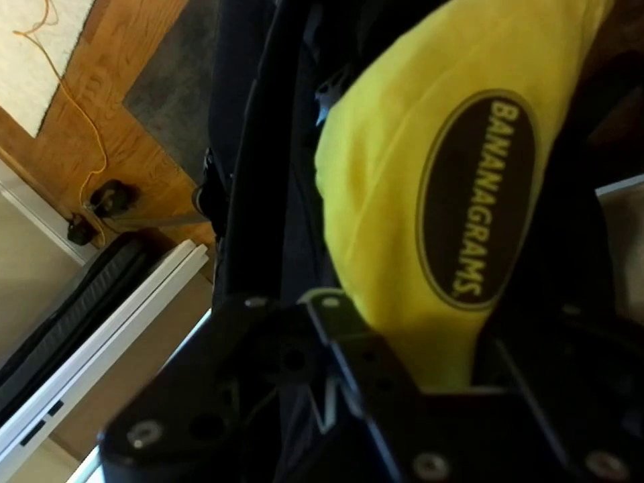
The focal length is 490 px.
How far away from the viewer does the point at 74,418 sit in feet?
6.49

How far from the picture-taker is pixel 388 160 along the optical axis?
0.11 meters

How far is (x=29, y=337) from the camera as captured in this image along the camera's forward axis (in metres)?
2.23

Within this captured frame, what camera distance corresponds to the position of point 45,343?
2.18 meters

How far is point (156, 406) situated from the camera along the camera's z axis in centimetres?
8.8

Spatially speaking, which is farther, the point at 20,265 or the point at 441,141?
the point at 20,265

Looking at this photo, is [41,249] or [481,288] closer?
[481,288]

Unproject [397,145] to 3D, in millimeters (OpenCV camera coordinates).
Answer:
(17, -22, 112)

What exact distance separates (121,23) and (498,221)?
6.422 ft

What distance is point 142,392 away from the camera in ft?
0.30

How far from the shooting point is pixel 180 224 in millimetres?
2489

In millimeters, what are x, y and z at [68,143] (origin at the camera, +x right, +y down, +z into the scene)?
(-1307, -508, 2517)

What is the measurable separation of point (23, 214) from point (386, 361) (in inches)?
137.33

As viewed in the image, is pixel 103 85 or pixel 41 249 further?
pixel 41 249

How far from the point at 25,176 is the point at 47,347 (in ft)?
4.58

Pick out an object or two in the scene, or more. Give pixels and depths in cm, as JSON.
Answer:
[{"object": "bright yellow banana plush toy", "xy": [388, 168], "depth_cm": 11.3}]

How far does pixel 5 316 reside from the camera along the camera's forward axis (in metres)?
2.78

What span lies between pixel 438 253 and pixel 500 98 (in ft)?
0.12
